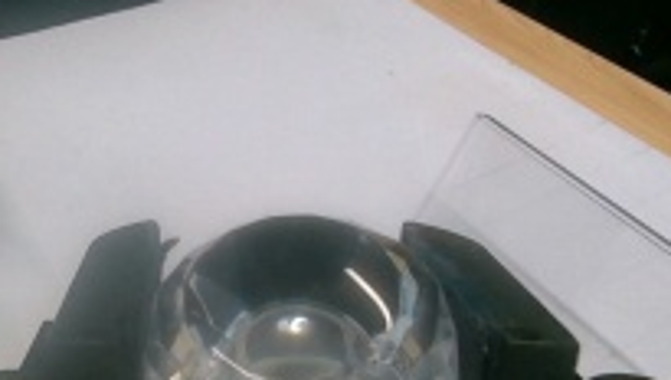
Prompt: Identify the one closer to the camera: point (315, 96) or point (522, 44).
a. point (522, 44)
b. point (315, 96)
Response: b.

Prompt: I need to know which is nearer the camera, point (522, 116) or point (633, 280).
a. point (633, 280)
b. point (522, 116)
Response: a.

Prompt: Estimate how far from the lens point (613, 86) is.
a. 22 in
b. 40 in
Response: a.

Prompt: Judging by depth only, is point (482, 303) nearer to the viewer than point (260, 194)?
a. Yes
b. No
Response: a.

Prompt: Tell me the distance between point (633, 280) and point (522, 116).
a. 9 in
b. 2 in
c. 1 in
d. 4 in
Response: a.

